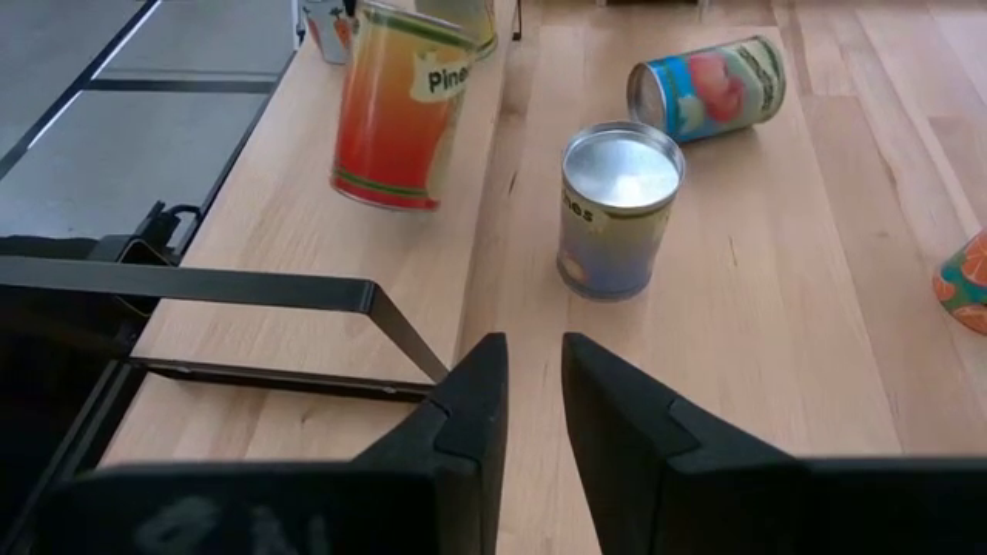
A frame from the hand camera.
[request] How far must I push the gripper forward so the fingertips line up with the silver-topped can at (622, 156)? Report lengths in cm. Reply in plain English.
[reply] Ignoring sideways offset, the silver-topped can at (622, 156) is ahead of the fingertips along the gripper's axis by 19.5 cm.
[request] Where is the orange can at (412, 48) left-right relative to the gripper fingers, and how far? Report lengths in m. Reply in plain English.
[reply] To be in line with the orange can at (412, 48), the fingertips should slide 0.050 m left.
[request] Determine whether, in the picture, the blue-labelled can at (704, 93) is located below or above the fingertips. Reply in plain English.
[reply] In the picture, the blue-labelled can at (704, 93) is above the fingertips.
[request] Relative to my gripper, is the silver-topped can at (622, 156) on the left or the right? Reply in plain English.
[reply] From the hand's current position, the silver-topped can at (622, 156) is to the right.
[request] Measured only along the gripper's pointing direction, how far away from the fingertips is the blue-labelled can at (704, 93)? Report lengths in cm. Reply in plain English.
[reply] The gripper's remaining advance to be level with the blue-labelled can at (704, 93) is 28.4 cm.
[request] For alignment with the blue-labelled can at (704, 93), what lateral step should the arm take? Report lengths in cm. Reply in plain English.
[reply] The lateral move that lines the hand up with the blue-labelled can at (704, 93) is 14.0 cm right.
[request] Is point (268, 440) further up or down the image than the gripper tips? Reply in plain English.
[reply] Point (268, 440) is further down in the image.
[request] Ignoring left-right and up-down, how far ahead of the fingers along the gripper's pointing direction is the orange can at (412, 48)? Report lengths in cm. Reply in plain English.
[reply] The axial distance from the jaws to the orange can at (412, 48) is 17.2 cm.
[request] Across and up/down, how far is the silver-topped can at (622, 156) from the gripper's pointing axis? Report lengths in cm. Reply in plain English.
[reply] The in-plane displacement from the gripper axis to the silver-topped can at (622, 156) amounts to 6.3 cm right and 2.1 cm up.
